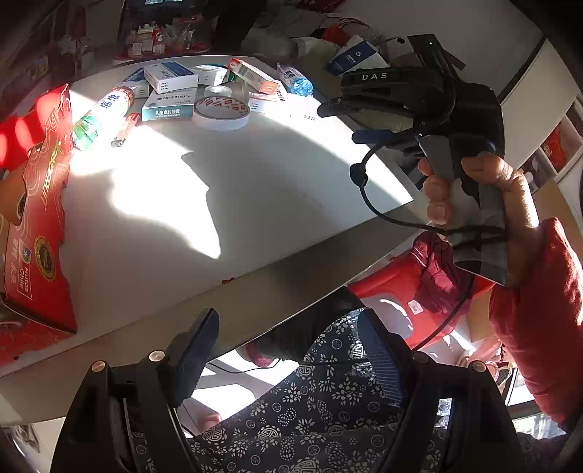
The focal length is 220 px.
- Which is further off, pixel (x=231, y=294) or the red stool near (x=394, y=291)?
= red stool near (x=394, y=291)
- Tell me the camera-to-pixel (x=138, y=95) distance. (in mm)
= 243
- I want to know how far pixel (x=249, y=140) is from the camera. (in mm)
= 273
